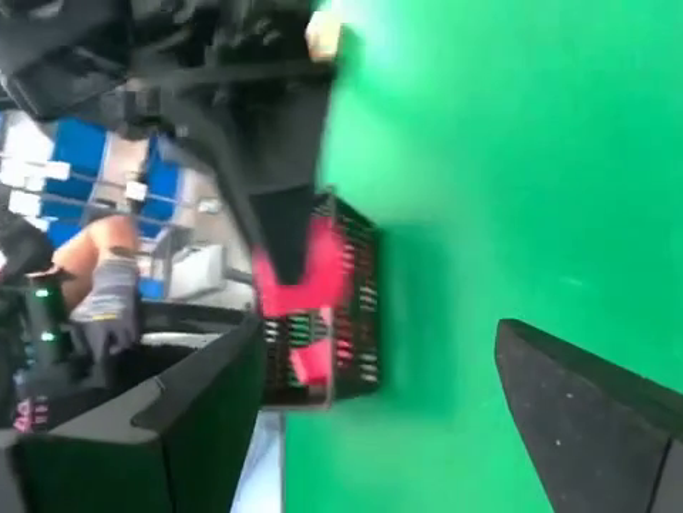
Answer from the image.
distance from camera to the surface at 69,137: 2543 mm.
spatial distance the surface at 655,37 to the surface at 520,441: 211 mm.
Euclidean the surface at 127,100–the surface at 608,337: 694 mm.
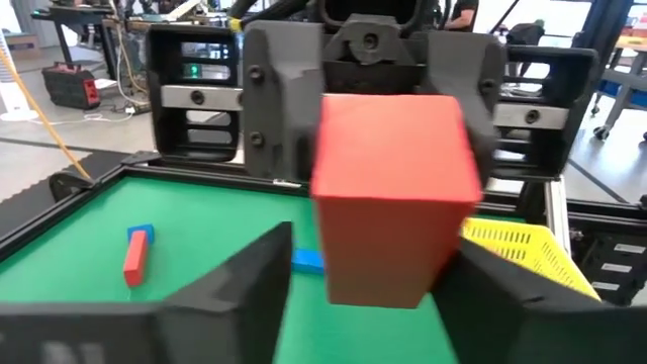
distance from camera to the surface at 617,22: 398 mm.
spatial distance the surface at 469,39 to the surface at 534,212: 521 mm.
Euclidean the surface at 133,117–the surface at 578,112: 3815 mm.
